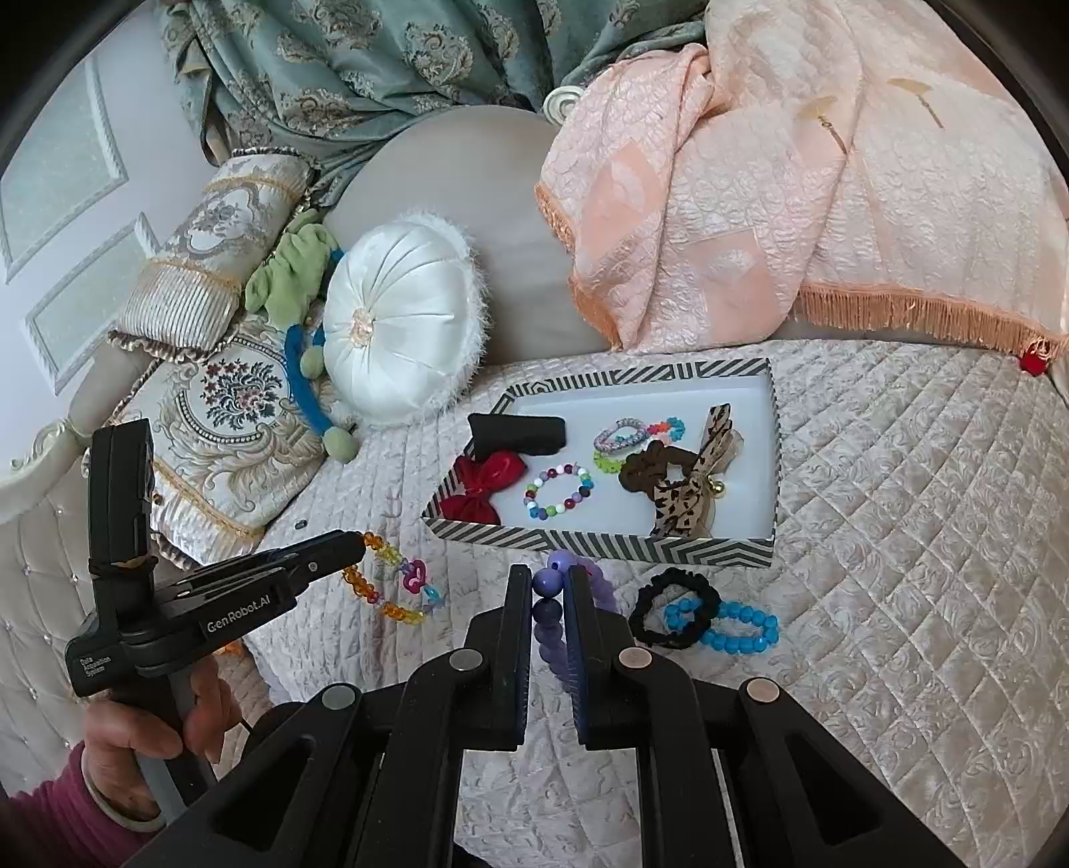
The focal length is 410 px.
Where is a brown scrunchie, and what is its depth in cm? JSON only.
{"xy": [643, 468], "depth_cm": 35.7}
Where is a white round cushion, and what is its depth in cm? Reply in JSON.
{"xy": [402, 314], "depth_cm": 58.8}
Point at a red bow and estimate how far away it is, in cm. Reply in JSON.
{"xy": [502, 468], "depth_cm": 44.2}
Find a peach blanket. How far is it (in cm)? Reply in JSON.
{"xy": [692, 242], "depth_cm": 42.6}
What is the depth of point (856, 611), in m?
0.20
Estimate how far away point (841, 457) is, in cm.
29.0
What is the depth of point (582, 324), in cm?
62.2
